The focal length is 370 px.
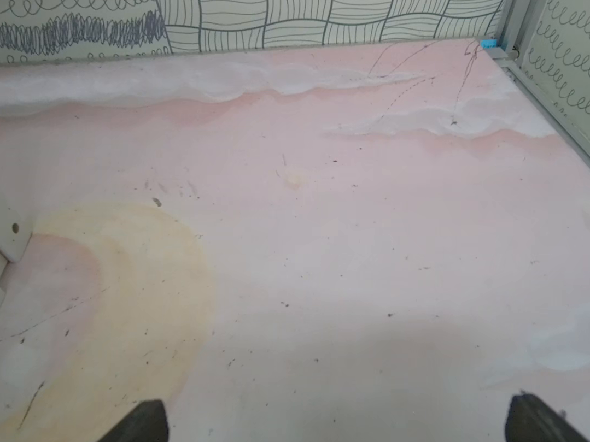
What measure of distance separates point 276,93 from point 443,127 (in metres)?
0.147

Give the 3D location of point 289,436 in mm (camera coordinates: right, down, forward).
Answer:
(-1, 86, 162)

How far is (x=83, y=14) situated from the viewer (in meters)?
0.380

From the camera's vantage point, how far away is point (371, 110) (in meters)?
0.307

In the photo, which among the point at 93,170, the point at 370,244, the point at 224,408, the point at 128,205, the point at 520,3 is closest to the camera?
the point at 224,408

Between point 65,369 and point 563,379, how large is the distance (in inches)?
9.29

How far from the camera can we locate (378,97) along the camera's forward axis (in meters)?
0.319

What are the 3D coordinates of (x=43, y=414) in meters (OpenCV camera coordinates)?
(-0.109, 0.079, 0.177)

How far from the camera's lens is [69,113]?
0.320 meters

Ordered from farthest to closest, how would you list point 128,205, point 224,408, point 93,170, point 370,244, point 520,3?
point 520,3, point 93,170, point 128,205, point 370,244, point 224,408

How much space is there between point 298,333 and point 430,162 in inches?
6.10

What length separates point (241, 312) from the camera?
0.199 m

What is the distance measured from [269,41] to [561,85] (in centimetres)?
32.4

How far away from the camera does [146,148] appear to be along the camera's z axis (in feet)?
0.949

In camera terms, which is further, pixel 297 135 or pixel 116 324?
pixel 297 135

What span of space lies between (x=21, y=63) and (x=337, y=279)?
1.354ft

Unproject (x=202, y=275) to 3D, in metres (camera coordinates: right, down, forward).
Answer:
(-0.051, 0.028, 0.216)

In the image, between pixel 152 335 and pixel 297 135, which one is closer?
pixel 152 335

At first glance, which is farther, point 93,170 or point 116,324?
point 93,170

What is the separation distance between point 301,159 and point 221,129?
74 mm

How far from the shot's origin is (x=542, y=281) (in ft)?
0.647

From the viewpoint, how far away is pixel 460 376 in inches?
6.70

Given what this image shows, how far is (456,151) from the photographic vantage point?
270 millimetres
